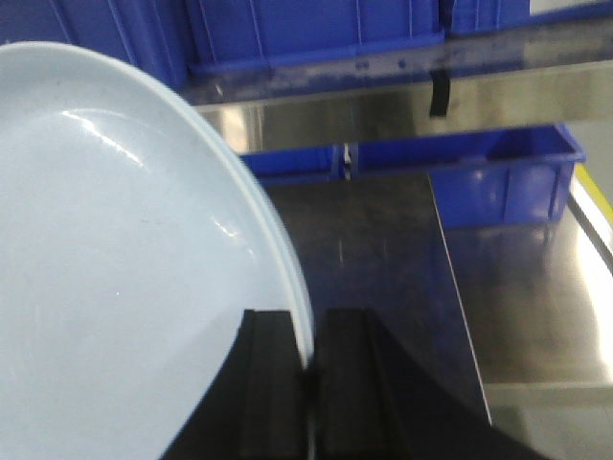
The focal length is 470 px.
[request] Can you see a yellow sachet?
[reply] no
